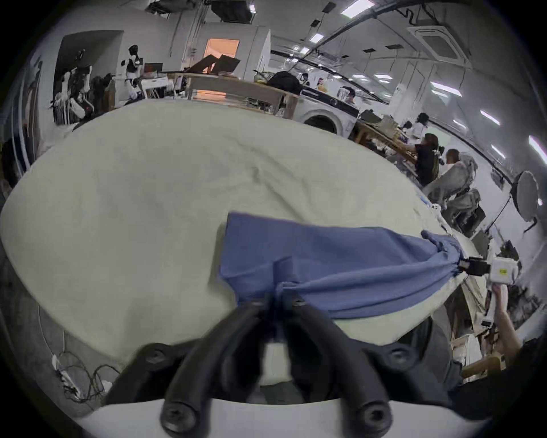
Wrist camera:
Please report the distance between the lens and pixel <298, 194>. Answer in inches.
Roughly 10.3 inches
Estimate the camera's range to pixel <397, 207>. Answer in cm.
Roughly 39.0 centimeters
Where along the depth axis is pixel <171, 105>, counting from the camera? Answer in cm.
Roughly 57.2 centimeters
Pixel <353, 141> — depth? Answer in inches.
Roughly 55.3 inches
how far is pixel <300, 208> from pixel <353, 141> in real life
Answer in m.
Roughly 1.606 meters
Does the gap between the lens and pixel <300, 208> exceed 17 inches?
No
